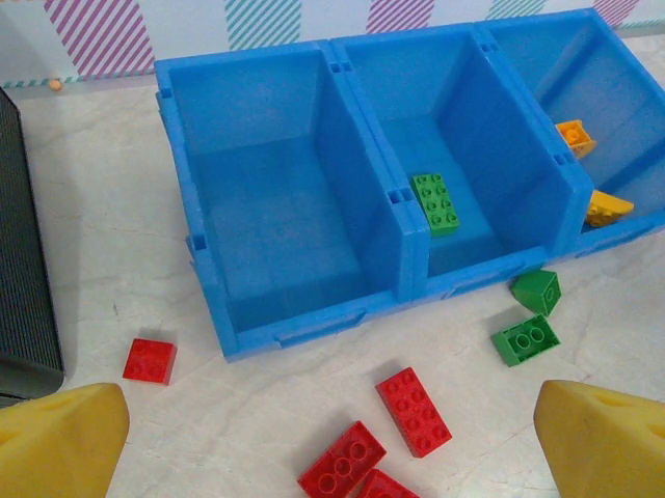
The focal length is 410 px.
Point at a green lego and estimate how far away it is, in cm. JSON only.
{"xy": [430, 189], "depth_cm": 42.1}
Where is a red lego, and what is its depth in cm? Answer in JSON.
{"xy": [417, 417], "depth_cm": 32.8}
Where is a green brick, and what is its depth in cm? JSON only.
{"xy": [536, 289], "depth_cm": 38.0}
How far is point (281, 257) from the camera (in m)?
0.390
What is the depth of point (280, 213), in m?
0.410
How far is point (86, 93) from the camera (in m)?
0.447
